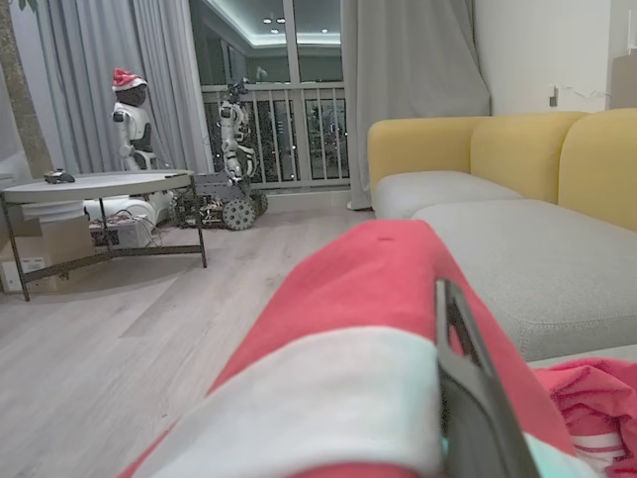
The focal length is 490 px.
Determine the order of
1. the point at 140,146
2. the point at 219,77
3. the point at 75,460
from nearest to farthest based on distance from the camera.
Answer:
the point at 75,460, the point at 140,146, the point at 219,77

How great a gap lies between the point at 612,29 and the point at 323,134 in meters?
2.45

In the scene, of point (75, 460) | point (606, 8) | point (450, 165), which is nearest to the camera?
point (75, 460)

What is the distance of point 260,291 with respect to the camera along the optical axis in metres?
2.12

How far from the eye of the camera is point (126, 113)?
336.5 centimetres

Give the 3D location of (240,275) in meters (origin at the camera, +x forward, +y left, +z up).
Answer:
(2.373, 0.334, -0.165)

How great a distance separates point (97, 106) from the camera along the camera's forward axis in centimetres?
355.2

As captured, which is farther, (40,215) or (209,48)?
(209,48)

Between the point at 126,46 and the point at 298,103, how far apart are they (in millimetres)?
1197

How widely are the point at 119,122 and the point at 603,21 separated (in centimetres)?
282.9

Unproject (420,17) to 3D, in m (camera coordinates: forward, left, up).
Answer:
(3.456, -0.732, 1.604)

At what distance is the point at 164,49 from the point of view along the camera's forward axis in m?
3.66

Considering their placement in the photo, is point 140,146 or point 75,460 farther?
point 140,146

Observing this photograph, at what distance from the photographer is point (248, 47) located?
3.93 meters

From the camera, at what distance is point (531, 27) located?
256.2 centimetres

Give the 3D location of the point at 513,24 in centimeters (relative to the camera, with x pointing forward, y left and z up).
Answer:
(279.8, -117.4, 130.8)

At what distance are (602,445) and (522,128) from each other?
1951mm

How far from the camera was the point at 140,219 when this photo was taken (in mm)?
3170

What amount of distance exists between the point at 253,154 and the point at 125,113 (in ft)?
2.64

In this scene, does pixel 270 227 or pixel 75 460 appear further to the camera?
pixel 270 227

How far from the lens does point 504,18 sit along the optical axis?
2.93m

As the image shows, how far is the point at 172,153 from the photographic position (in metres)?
3.78

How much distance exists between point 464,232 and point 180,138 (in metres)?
2.91
